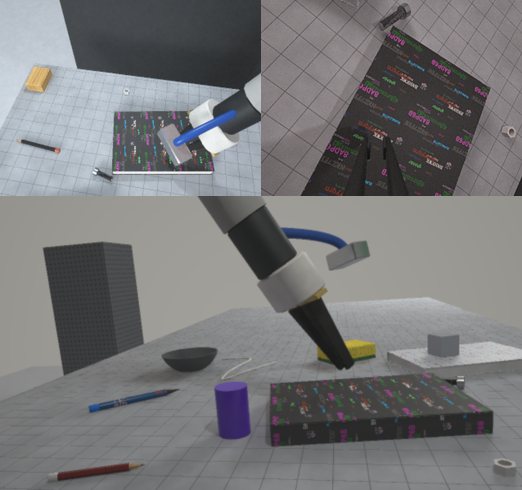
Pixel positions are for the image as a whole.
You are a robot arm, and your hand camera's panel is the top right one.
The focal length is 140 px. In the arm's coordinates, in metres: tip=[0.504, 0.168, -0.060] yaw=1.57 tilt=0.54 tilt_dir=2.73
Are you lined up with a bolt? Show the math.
Bolt: at (396, 16)
Going straight down, the gripper lands at: (371, 136)
Gap right in the picture ~ 0.034 m
Gap up in the picture ~ 0.152 m
Picture right, in the arm's axes = (cos(yaw), sin(yaw)) = (cos(1.57), sin(1.57)) = (0.001, 1.000)
Picture up, in the arm's axes = (-sin(yaw), cos(yaw)) = (-1.000, 0.001)
Move = gap right * picture right + gap up * picture up = 0.034 * (0.001, 1.000) + 0.152 * (-1.000, 0.001) = (-0.152, 0.034) m
New position = tip + move = (0.504, 0.168) + (-0.152, 0.034) = (0.352, 0.202) m
Distance to move = sqrt((-0.152)**2 + 0.034**2) = 0.156 m
Lined up (within 0.02 m)? 0.156 >= 0.02, so no
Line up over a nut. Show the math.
Nut: at (508, 131)
Going straight down, the gripper lands at: (371, 136)
Gap right in the picture ~ 0.221 m
Gap up in the picture ~ -0.005 m (measured in the arm's xy plane; from this camera angle, the point appears above the landing spot)
Picture right, in the arm's axes = (cos(yaw), sin(yaw)) = (cos(1.57), sin(1.57)) = (0.001, 1.000)
Picture up, in the arm's axes = (-sin(yaw), cos(yaw)) = (-1.000, 0.001)
Move = gap right * picture right + gap up * picture up = 0.221 * (0.001, 1.000) + (-0.005) * (-1.000, 0.001) = (0.005, 0.221) m
New position = tip + move = (0.504, 0.168) + (0.005, 0.221) = (0.509, 0.389) m
Distance to move = sqrt(0.005**2 + 0.221**2) = 0.221 m
Already lined up (within 0.02 m)? 0.221 >= 0.02, so no
